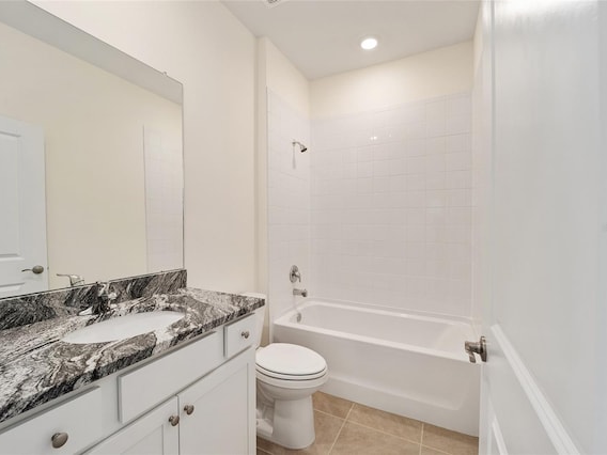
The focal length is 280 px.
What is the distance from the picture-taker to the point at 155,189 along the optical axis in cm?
144

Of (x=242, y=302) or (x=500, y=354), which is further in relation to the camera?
(x=242, y=302)

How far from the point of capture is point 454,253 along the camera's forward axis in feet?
7.68

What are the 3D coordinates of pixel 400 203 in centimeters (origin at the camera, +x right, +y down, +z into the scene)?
(86, -22, 253)

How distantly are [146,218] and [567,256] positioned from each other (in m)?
1.54

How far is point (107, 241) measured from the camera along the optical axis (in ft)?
4.01

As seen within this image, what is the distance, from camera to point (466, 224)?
7.55ft

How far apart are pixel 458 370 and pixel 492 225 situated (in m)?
1.40

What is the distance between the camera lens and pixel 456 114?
2.31 meters

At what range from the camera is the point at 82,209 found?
3.72 ft

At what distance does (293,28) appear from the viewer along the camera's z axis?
2.09 meters

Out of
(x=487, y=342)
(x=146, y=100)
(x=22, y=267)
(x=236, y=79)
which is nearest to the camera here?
(x=487, y=342)

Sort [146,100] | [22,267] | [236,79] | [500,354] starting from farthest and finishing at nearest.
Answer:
[236,79]
[146,100]
[22,267]
[500,354]

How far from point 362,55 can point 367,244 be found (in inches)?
65.4

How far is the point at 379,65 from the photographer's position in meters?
2.57

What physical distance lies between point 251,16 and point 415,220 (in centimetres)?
202

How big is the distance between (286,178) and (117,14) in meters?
1.51

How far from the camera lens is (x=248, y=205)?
2140 mm

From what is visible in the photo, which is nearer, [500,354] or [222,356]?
[500,354]

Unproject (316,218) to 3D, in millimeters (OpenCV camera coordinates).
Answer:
(133, -94, 2888)

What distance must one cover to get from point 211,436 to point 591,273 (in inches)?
48.0

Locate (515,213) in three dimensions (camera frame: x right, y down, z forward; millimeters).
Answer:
(403, -28, 543)

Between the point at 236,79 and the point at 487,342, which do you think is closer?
the point at 487,342
